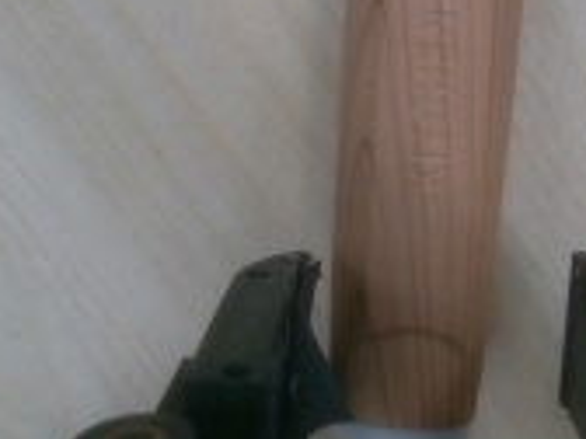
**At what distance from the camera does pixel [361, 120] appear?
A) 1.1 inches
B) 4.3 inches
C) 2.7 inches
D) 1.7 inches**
B

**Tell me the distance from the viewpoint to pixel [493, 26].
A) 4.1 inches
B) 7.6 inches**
A

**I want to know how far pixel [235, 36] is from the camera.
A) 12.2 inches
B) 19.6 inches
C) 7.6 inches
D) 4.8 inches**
D

